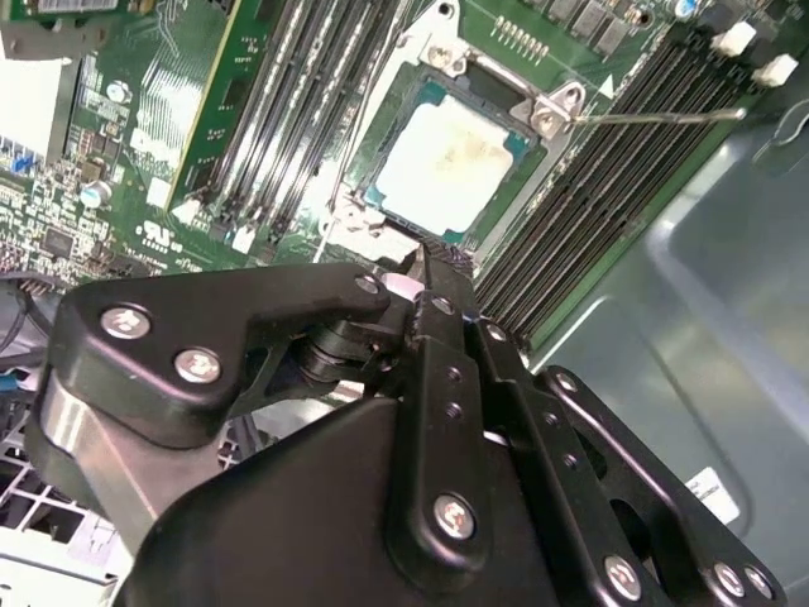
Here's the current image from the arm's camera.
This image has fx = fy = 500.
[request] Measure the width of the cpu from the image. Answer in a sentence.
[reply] It's about 0.043m across.
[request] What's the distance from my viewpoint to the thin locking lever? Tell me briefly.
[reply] 0.186m from the camera.
